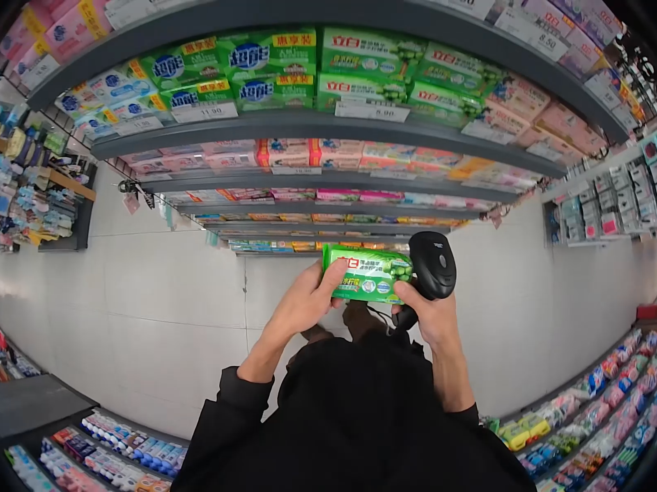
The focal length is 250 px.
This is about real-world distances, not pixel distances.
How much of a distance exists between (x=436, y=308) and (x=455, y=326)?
1.68 inches

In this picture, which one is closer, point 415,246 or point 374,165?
point 415,246

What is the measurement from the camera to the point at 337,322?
1352mm

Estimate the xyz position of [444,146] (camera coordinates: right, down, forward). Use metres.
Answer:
(0.209, -0.179, 0.396)

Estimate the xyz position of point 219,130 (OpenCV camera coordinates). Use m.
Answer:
(-0.184, -0.196, 0.368)

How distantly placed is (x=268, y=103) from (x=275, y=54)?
93 millimetres

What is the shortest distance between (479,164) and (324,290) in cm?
39.8

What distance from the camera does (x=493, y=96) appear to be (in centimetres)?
26.3

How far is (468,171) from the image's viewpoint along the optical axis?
47.4 cm

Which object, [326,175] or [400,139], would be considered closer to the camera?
[400,139]

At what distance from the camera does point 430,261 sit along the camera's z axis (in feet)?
1.01

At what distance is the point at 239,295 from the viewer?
1.45 m

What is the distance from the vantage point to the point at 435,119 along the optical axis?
31.8 centimetres

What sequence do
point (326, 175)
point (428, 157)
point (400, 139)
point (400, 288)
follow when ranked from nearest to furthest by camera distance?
point (400, 288) < point (400, 139) < point (428, 157) < point (326, 175)

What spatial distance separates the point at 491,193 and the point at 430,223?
32.6 centimetres

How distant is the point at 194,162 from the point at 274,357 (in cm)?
40.7

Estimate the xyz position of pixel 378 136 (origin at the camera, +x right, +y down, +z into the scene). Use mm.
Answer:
(86, -186, 398)

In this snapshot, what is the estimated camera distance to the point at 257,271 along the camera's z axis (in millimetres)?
1464

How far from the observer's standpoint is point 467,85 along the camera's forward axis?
9.54 inches

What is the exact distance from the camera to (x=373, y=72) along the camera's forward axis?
24.3cm

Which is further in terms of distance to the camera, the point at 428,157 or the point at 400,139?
the point at 428,157

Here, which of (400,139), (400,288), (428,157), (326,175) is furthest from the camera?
(326,175)

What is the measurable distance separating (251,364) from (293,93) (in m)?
0.38
